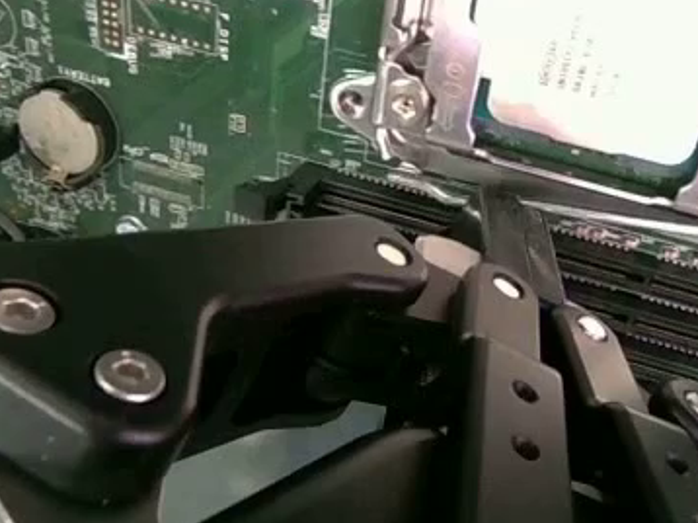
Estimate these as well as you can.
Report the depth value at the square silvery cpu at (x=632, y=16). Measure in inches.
5 in
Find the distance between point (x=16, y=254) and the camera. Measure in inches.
3 in
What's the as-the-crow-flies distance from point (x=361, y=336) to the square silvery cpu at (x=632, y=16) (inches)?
3 in
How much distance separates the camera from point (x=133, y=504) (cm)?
7 cm
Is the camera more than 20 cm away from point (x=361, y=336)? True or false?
False
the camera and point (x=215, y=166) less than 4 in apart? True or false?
False
